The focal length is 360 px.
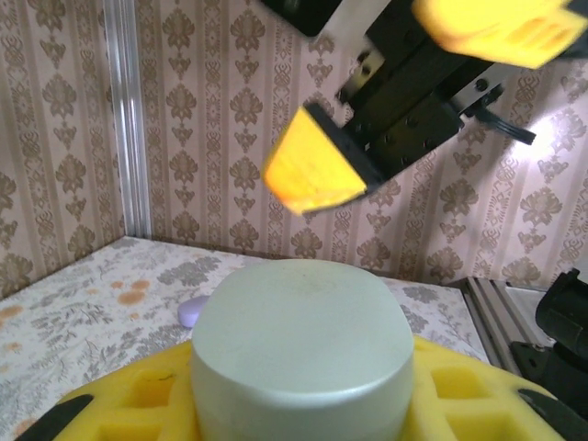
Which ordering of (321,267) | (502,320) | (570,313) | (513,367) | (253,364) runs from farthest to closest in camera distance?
(502,320)
(513,367)
(570,313)
(321,267)
(253,364)

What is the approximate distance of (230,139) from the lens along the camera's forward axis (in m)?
0.732

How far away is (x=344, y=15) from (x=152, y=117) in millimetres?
670

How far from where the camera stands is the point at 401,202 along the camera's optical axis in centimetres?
69.0

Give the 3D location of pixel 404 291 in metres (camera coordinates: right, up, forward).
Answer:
(0.191, -0.125, 0.635)

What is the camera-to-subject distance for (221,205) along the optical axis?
2.570 ft

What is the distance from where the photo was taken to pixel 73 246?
0.677 metres

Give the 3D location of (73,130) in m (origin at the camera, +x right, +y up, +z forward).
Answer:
(-0.406, 0.164, 0.643)

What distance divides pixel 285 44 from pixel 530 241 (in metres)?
0.582

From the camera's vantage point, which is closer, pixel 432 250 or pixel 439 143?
pixel 439 143

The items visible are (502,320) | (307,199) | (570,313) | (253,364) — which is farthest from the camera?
(502,320)

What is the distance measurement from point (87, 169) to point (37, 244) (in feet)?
0.553

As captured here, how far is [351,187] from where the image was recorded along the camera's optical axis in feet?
0.620

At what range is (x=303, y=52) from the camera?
2.136 ft

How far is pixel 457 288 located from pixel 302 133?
1.910 ft

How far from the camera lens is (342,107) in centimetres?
66.3

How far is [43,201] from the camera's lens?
602mm

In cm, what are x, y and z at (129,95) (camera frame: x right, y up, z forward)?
(-34.7, 26.0, 73.3)

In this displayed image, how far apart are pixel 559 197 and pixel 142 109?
826 millimetres

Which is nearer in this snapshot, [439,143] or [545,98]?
[439,143]

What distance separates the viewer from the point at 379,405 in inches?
1.93

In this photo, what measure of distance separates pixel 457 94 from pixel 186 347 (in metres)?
0.168

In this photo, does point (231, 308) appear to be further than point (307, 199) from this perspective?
No
